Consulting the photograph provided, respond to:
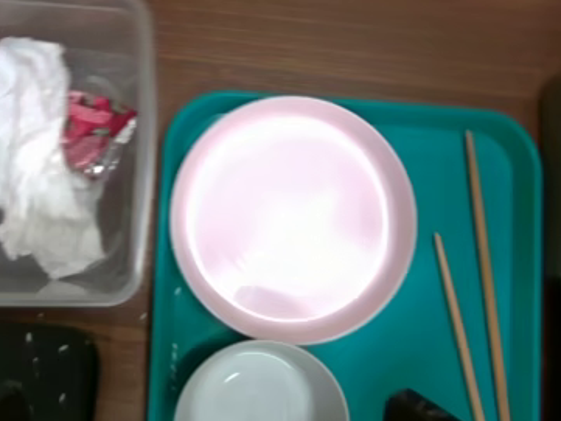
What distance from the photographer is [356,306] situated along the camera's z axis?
1.306ft

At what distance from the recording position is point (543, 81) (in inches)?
18.44

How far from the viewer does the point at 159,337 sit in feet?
1.197

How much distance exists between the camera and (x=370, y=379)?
0.404 metres

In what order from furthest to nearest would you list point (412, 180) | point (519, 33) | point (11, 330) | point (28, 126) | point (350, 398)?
point (519, 33) > point (412, 180) > point (350, 398) > point (11, 330) > point (28, 126)

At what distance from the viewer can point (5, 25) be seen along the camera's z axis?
0.319 metres

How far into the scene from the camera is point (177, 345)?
0.373m

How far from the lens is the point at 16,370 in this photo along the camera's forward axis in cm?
34.4

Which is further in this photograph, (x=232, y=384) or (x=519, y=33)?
(x=519, y=33)

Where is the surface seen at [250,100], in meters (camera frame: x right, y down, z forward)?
(-0.025, -0.086, 0.401)

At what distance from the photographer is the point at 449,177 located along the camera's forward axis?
0.437 metres

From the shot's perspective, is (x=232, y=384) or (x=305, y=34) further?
(x=305, y=34)

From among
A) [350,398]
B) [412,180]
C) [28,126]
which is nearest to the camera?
[28,126]

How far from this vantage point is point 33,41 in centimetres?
30.7

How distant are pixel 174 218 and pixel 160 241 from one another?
22 mm

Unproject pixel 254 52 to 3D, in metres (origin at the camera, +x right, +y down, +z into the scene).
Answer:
(-0.023, -0.127, 0.412)

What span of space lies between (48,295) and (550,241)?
39.6 centimetres

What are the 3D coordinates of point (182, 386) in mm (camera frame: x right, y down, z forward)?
(-75, 134, 373)

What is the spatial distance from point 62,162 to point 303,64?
0.682 feet

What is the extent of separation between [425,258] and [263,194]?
0.463 ft

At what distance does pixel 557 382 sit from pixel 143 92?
1.294ft

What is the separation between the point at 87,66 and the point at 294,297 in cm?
23.8
